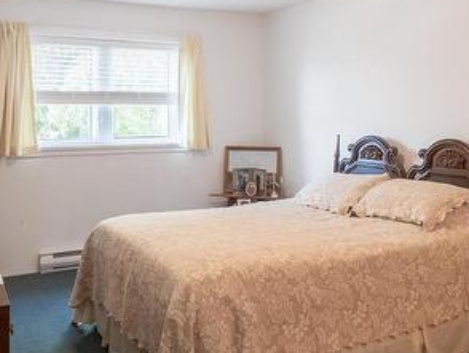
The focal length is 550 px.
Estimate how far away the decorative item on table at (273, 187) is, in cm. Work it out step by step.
Edges: (272, 172), (275, 199)
Real span ≈ 25.8 cm
Span in the image = √((275 − 272)² + (199 − 172)²) = 27 px
Distance from the camera = focal length × real span ÷ span in the image = 550 × 25.8 ÷ 27 = 525.6 cm
